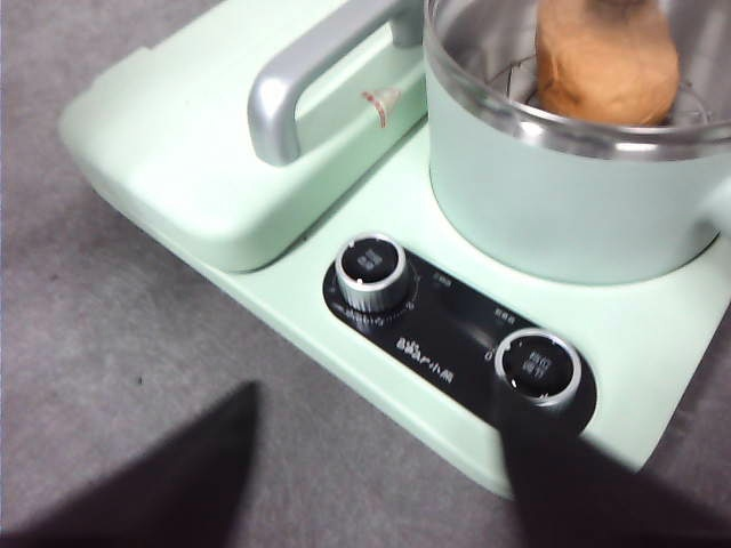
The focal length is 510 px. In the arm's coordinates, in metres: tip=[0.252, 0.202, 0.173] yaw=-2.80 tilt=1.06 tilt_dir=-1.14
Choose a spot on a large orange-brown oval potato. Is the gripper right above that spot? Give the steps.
Large orange-brown oval potato: pixel (608, 54)
Spot straight below the gripper: (424, 538)
Offset right in the picture ≈ 0.092 m
Offset up in the picture ≈ 0.145 m
Picture right, in the arm's axes = (cos(yaw), sin(yaw)) = (cos(-2.80), sin(-2.80)) = (-0.942, -0.335)
Picture up, in the arm's axes = (-sin(yaw), cos(yaw)) = (0.335, -0.942)
Move = offset right · picture right + offset up · picture up = 0.092 · (-0.942, -0.335) + 0.145 · (0.335, -0.942) = (-0.038, -0.167) m
Goal = tip + move = (0.252, 0.202) + (-0.038, -0.167) = (0.214, 0.035) m
Distance to move = √((-0.038)² + (-0.167)²) = 0.171 m
Lined up (within 0.02 m)? 0.171 ≥ 0.02, so no
